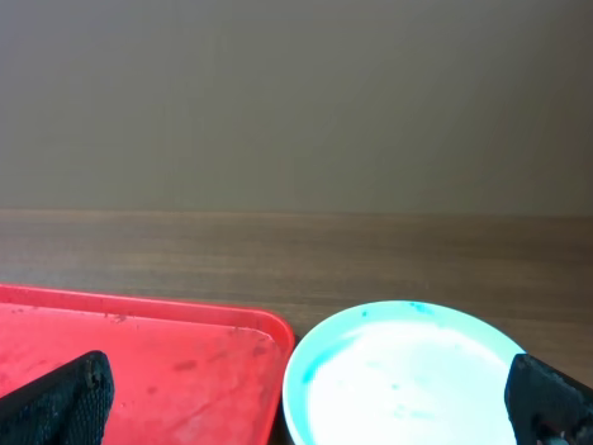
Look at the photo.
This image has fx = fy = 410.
### please estimate depth for the surface at (508, 285)
In m, please. Format: JSON
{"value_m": 0.441}

### please estimate depth for the surface at (437, 34)
In m, please. Format: JSON
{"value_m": 0.495}

### please estimate depth for the surface at (169, 242)
In m, please. Format: JSON
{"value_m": 0.559}

### please estimate depth for the surface at (110, 109)
In m, please. Format: JSON
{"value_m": 0.590}

### please estimate depth for the surface at (392, 24)
In m, please. Format: JSON
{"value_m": 0.496}

### please estimate depth for the surface at (204, 137)
In m, please. Format: JSON
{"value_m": 0.593}

